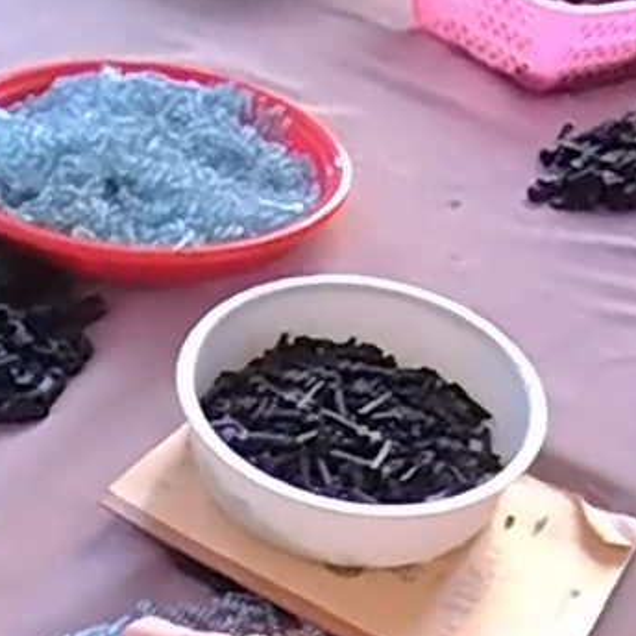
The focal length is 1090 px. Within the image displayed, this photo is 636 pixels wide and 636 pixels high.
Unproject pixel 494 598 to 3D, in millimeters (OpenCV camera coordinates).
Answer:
(76, 121, 471)

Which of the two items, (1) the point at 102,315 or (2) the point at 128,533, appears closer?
(2) the point at 128,533

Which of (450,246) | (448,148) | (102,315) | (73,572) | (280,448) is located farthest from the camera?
(448,148)

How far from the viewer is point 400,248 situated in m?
0.694

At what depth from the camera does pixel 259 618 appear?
1.460 feet

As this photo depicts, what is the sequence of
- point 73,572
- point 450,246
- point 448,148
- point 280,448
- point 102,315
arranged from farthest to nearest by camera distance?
point 448,148 → point 450,246 → point 102,315 → point 280,448 → point 73,572

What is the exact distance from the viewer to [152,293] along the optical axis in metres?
0.615

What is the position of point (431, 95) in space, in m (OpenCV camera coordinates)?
(0.086, -0.171, 0.905)

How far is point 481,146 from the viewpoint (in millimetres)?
818

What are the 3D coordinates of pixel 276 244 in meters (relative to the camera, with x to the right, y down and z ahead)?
(-0.024, -0.040, 0.631)

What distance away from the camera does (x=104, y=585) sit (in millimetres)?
444

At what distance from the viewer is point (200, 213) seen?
622 millimetres

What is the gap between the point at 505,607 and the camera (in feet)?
1.535

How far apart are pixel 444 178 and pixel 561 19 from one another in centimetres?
19.8

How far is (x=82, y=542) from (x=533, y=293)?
0.331 metres

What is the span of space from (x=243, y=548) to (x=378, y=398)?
10.9 cm

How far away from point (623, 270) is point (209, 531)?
1.172ft

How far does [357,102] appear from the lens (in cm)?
85.2

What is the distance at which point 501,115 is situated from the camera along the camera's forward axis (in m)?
0.883

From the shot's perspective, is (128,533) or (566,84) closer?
(128,533)

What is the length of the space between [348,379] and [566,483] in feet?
0.380

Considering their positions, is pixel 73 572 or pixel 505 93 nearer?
pixel 73 572

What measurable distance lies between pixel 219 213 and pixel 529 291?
193mm
